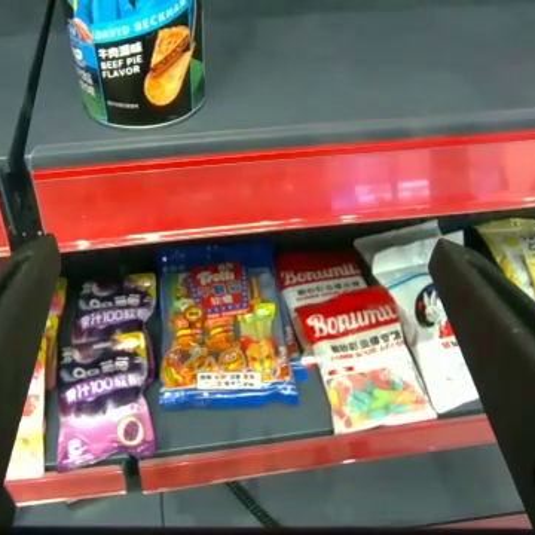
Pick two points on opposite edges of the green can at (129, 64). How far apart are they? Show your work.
Physical span ≈ 6.1 cm
Opposite edges: (75, 64), (204, 64)
Apparent span = 204 - 75 = 129 px
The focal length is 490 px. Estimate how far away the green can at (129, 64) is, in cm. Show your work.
Distance from the camera = focal length × physical span / apparent span = 490 × 6.1 / 129 = 23.2 cm
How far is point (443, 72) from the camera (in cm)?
27.2
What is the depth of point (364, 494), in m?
0.900
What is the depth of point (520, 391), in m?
0.091
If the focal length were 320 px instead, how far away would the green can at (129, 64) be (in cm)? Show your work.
Distance from the camera = focal length × physical span / apparent span = 320 × 6.1 / 129 = 15.1 cm
